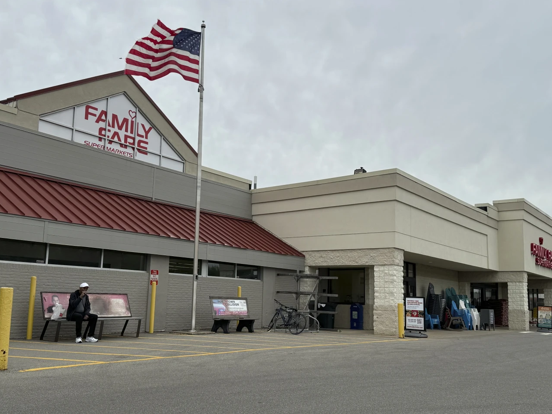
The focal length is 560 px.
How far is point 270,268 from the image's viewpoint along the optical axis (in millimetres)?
23688

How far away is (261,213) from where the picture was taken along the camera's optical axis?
27794mm

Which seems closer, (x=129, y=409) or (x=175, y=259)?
(x=129, y=409)

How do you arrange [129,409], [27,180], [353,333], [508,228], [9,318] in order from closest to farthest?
[129,409], [9,318], [27,180], [353,333], [508,228]

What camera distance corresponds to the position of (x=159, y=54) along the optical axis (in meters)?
19.1

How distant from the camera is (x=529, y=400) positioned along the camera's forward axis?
26.4ft

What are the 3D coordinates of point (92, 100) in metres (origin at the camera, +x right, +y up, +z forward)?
(-8.06, 4.65, 24.59)

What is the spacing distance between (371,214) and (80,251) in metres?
12.0

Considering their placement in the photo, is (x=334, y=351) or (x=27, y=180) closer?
(x=334, y=351)

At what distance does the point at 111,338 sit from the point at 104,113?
12398mm

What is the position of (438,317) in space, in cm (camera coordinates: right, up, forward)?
(869, -589, 2996)

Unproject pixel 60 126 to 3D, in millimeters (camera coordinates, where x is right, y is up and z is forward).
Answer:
(-8972, 3340, 23380)

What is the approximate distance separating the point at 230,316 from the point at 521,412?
537 inches

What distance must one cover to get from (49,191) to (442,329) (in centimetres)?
2135

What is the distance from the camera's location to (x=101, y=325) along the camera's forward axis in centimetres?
1509

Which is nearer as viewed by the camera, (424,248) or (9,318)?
(9,318)

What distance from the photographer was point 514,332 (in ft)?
95.9

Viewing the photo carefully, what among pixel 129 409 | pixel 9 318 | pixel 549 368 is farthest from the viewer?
pixel 549 368

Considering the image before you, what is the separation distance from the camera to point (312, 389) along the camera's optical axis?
839 cm

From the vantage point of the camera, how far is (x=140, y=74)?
1870 cm

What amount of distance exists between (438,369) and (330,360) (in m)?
2.23

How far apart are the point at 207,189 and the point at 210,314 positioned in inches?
250

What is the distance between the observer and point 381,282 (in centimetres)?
2285
